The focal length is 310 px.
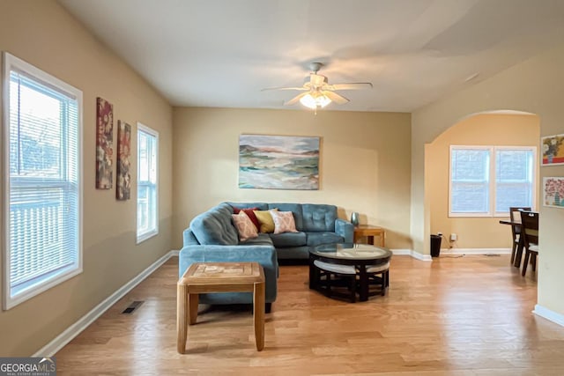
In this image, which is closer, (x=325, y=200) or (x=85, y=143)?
(x=85, y=143)

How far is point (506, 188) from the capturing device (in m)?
5.84

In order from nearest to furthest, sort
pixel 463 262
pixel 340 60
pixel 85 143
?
1. pixel 85 143
2. pixel 340 60
3. pixel 463 262

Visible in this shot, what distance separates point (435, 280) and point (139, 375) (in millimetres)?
3675

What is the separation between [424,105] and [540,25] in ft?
8.76

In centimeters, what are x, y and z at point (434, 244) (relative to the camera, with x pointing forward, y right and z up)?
(548, 268, -99)

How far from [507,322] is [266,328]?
2.25m

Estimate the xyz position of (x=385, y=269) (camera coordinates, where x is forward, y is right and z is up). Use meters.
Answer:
(3.59, 1.19, -0.94)

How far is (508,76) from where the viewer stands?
11.6 ft

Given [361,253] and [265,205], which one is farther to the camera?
[265,205]

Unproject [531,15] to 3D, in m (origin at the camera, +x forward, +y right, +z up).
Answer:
(2.42, 1.94, 1.34)

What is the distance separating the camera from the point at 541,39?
110 inches

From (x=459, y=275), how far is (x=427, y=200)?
1.39 metres

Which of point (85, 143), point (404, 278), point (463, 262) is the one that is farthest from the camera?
point (463, 262)

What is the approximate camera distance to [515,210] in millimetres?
5234

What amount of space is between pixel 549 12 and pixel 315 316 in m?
3.16

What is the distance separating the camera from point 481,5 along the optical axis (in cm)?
229

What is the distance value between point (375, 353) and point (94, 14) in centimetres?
344

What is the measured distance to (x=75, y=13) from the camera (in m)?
2.47

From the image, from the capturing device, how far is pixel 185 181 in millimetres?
5598

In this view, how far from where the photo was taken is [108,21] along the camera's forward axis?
2590mm

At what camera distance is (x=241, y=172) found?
5641mm

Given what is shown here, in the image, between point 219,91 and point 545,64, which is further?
point 219,91
